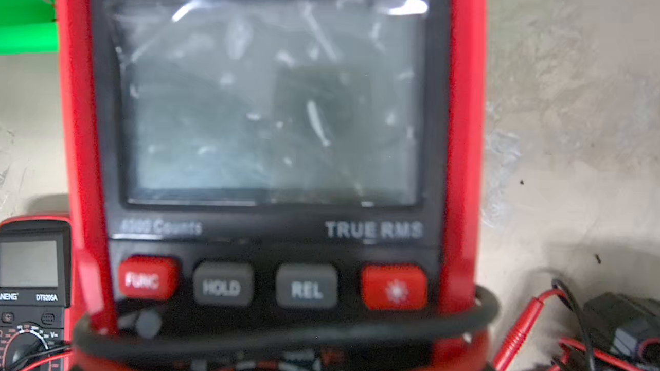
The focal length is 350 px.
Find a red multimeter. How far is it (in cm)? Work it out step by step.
Location: (271, 91)
Edge pixels: (69, 171), (480, 163)
Size in the image = sqrt((480 - 69)^2 + (171 - 163)^2) = 411 px
Physical size ≈ 8.1 cm
Depth = focal length * physical size / size in the image = 350 * 8.1 / 411 = 6.9 cm
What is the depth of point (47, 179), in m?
0.324
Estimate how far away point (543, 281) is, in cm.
21.4
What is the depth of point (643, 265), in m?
0.201
